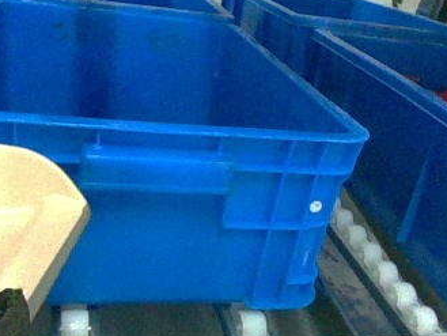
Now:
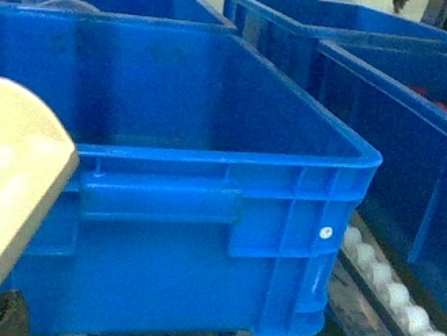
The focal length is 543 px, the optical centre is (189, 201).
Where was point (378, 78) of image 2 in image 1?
[370, 64]
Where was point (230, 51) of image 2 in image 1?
[227, 37]
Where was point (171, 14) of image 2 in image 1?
[170, 3]
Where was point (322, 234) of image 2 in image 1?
[312, 208]
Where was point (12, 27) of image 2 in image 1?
[14, 15]
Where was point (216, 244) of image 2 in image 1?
[210, 215]
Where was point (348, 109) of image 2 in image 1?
[342, 96]
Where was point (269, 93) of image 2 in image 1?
[264, 77]
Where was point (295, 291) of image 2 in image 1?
[286, 263]
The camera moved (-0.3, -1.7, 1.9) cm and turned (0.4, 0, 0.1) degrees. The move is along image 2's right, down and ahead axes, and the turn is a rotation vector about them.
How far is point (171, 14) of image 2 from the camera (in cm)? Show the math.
Match in image 1: (170, 3)
Lens distortion: small
With the camera's turn undone = (170, 3) rotated by (-0.4, 0, -0.1) degrees = (170, 7)
Parallax in y = 7 - 14 = -7 px, too small to triangulate
Depth by eye: about 107.4 cm
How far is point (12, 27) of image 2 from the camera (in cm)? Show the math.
Match in image 1: (14, 15)
Lens distortion: small
With the camera's turn undone = (14, 15) rotated by (-0.4, 0, -0.1) degrees = (14, 20)
Parallax in y = 20 - 27 = -7 px, too small to triangulate
Depth by eye: about 68.2 cm
